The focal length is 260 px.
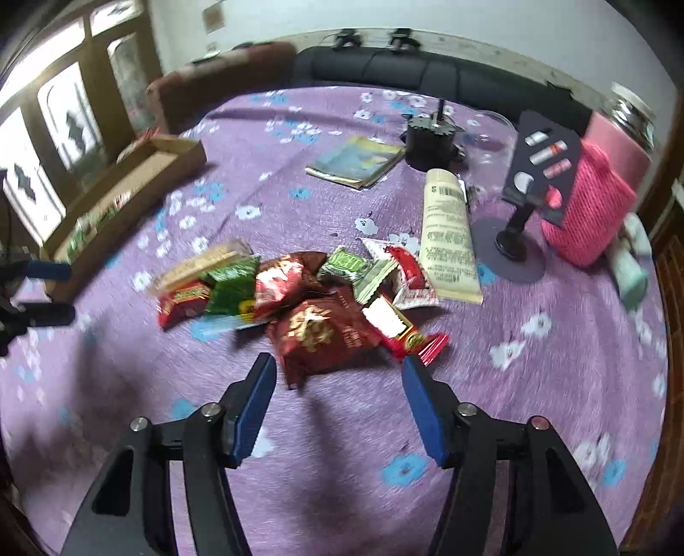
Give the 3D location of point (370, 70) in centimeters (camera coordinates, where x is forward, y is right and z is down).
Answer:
(93.9, 15.0, -105.5)

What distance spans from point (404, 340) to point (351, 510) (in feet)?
0.334

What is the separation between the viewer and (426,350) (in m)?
0.140

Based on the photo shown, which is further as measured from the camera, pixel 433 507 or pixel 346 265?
pixel 346 265

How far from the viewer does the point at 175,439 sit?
0.062m

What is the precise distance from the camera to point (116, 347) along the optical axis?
16.4cm

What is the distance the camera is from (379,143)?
1.023 ft

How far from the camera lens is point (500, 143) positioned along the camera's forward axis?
0.261 m

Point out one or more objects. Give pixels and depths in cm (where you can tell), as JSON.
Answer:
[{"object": "pink knitted pouch", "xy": [594, 205]}, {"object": "booklet", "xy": [359, 160], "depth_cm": 28.2}, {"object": "dark red packet", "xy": [321, 337], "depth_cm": 13.8}, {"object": "stand", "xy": [538, 167], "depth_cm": 13.9}, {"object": "cream tube", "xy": [449, 239], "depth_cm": 18.4}]

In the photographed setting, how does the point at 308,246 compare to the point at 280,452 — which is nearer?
the point at 280,452

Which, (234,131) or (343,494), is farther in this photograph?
(234,131)

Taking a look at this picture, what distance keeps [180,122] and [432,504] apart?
154.7cm

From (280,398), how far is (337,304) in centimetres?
6.5

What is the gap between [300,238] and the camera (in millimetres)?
215

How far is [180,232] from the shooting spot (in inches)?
9.14

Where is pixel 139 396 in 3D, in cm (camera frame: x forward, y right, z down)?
(14.2, -14.8, 8.0)

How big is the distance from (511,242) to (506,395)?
139 millimetres

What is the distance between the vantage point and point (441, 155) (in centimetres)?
25.5
